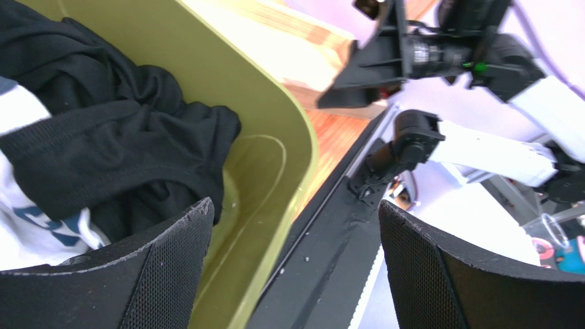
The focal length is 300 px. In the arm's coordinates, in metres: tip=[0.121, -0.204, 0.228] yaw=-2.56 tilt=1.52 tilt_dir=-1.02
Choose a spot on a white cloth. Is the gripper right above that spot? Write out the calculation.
White cloth: at (39, 240)
Going straight down, the gripper lands at: (184, 294)
Error right in the picture ≈ -0.113 m
Error up in the picture ≈ -0.007 m (measured in the arm's xy plane; from this camera angle, the point appears above the landing spot)
Picture right, in the arm's axes = (cos(yaw), sin(yaw)) = (cos(-2.56), sin(-2.56)) = (-0.836, -0.549)
Picture up, in the arm's axes = (-sin(yaw), cos(yaw)) = (0.549, -0.836)
Move = error right × picture right + error up × picture up = -0.113 × (-0.836, -0.549) + (-0.007) × (0.549, -0.836) = (0.091, 0.068) m
New position = tip + move = (0.121, -0.204) + (0.091, 0.068) = (0.212, -0.136) m
Distance to move = √(0.091² + 0.068²) = 0.114 m
Lined up (within 0.02 m)? 0.114 ≥ 0.02, so no
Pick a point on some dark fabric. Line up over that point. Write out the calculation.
Dark fabric: at (122, 158)
Going straight down, the gripper lands at: (184, 294)
Error right in the picture ≈ -0.086 m
Error up in the picture ≈ 0.042 m
Picture right, in the arm's axes = (cos(yaw), sin(yaw)) = (cos(-2.56), sin(-2.56)) = (-0.836, -0.549)
Picture up, in the arm's axes = (-sin(yaw), cos(yaw)) = (0.549, -0.836)
Move = error right × picture right + error up × picture up = -0.086 × (-0.836, -0.549) + 0.042 × (0.549, -0.836) = (0.095, 0.012) m
New position = tip + move = (0.121, -0.204) + (0.095, 0.012) = (0.216, -0.192) m
Distance to move = √(0.095² + 0.012²) = 0.096 m
Lined up already (within 0.02 m)? 0.096 ≥ 0.02, so no
